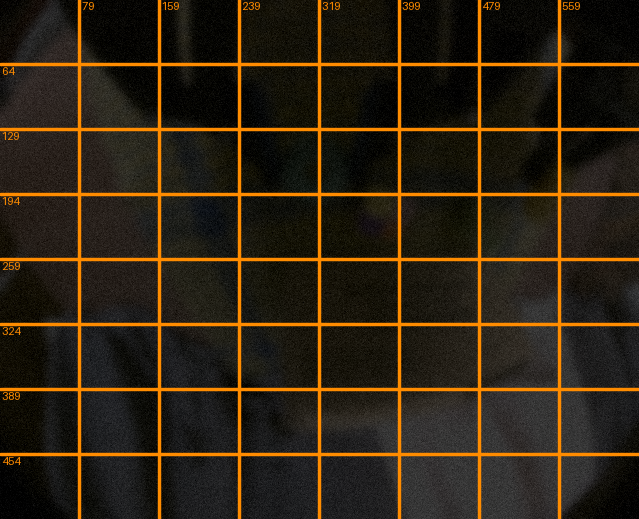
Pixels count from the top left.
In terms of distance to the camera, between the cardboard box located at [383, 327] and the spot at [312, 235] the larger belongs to the spot at [312, 235].
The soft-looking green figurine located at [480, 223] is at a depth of 19.2 centimetres.
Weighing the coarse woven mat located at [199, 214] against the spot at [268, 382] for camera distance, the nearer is the coarse woven mat located at [199, 214].
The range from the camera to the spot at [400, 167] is 19.1 centimetres.
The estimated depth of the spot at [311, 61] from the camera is 13.4 centimetres.
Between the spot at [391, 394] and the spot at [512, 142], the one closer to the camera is the spot at [391, 394].
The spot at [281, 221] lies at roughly 21.8 centimetres from the camera.
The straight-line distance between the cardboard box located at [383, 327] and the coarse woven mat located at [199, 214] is 18.4 centimetres.
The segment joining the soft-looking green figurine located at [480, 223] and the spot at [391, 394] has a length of 16.7 centimetres.
